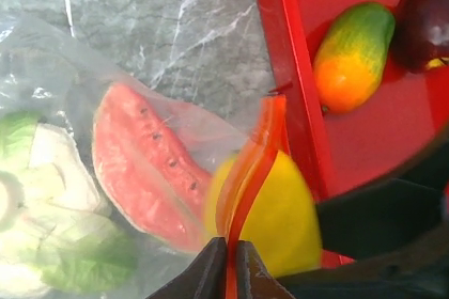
Which way, and how far, should the hand shift sideways to be centered on the watermelon slice?
Options: left: 2.4 inches | right: 2.4 inches
left: 2.4 inches
How much reach is still needed along the approach axis to get level with the watermelon slice?
Options: 2.2 inches | 4.2 inches
4.2 inches
